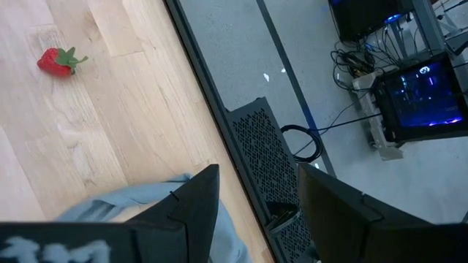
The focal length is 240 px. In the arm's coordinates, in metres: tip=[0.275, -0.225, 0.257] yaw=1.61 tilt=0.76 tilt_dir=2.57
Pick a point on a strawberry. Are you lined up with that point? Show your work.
Strawberry: at (57, 62)
Going straight down, the gripper lands at: (154, 185)
Offset right in the image ~ -0.129 m
Offset up in the image ~ 0.142 m
Image right, in the arm's axes = (cos(yaw), sin(yaw)) = (cos(1.61), sin(1.61)) = (-0.039, 0.999)
Image up, in the arm's axes = (-sin(yaw), cos(yaw)) = (-0.999, -0.039)
Move = offset right * image right + offset up * image up = -0.129 * (-0.039, 0.999) + 0.142 * (-0.999, -0.039) = (-0.137, -0.134) m
New position = tip + move = (0.275, -0.225) + (-0.137, -0.134) = (0.138, -0.359) m
Distance to move = sqrt((-0.137)**2 + (-0.134)**2) = 0.192 m
Lined up (within 0.02 m)? 0.192 >= 0.02, so no
